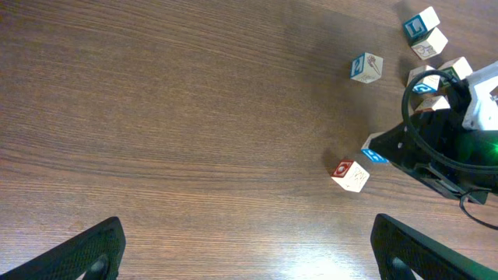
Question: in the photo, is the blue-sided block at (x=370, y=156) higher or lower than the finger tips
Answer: higher

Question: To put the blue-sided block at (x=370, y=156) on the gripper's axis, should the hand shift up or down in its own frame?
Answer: down

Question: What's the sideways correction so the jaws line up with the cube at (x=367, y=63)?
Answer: 6.4 in right

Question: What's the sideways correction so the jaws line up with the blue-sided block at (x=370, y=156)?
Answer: 6.9 in right

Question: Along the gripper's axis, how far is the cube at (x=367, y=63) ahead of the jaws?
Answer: 11.4 in

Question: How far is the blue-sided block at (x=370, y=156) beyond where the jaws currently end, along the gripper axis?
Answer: 9.7 in

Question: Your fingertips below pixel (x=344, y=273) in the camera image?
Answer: no

